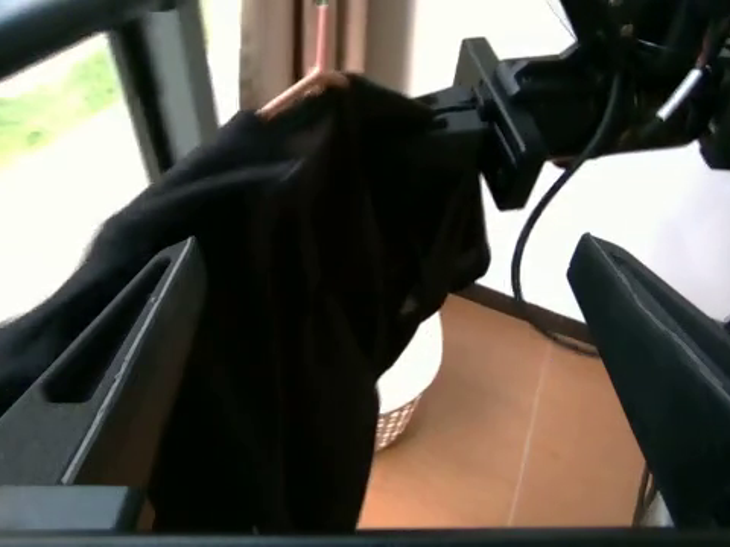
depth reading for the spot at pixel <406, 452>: 131.9 cm
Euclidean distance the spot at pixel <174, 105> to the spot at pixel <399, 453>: 101.1 cm
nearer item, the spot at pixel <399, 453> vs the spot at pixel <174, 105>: The spot at pixel <174, 105>
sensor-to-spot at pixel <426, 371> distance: 119.7 cm
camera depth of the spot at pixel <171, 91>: 96.5 cm
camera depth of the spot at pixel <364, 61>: 110.4 cm
